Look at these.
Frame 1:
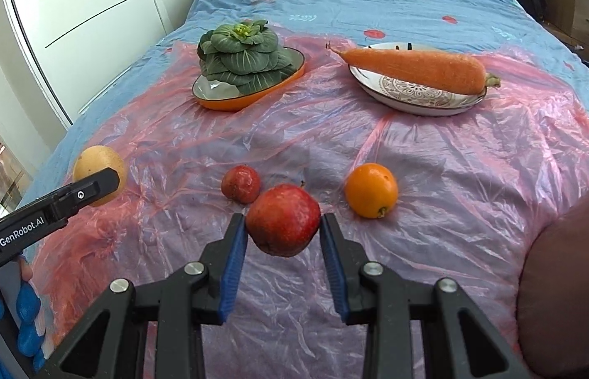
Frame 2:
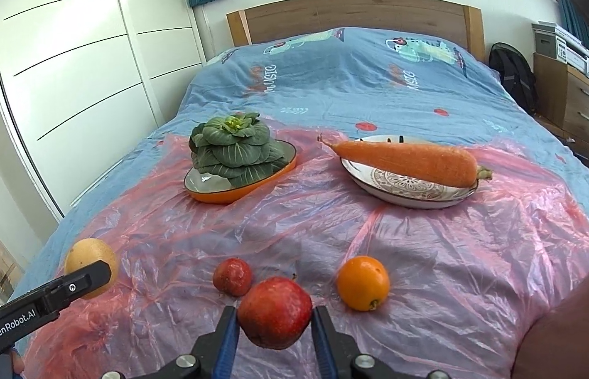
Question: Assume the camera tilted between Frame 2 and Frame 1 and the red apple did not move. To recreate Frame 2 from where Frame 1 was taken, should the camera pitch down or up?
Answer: Up.

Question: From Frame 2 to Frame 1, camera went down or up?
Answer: Down.

